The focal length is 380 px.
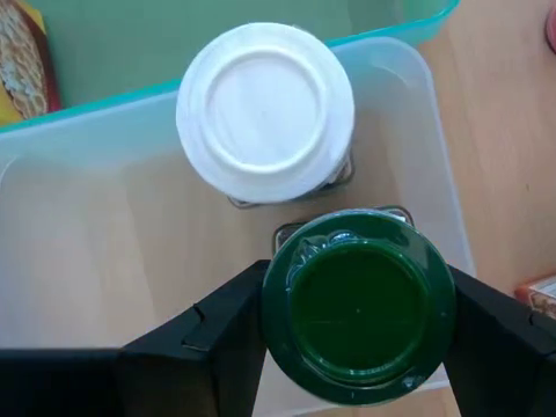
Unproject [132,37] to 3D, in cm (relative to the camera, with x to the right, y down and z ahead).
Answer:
(-7.9, -9.3, 21.3)

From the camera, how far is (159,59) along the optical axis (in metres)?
0.210

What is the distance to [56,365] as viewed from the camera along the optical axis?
0.121 feet

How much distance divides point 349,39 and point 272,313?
0.322ft

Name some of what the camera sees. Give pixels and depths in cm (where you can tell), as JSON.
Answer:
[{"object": "round green-lidded jar", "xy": [357, 304], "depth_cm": 8.0}, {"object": "clear bin", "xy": [80, 233]}, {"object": "white-capped jar", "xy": [265, 110], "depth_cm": 9.2}]

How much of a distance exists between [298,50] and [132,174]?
151 mm

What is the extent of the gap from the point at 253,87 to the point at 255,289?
48 mm

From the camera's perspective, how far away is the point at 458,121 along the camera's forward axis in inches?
7.41

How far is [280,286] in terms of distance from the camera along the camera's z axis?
0.085 meters

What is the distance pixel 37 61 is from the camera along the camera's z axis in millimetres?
202

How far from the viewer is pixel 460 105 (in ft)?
0.616

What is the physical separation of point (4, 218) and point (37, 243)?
0.084 ft

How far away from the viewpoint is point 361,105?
0.640ft

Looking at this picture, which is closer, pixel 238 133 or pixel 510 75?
pixel 238 133

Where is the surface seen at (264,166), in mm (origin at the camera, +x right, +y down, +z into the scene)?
(-3, -10, 92)

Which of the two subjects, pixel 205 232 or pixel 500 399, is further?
pixel 205 232

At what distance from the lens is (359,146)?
19.5 centimetres
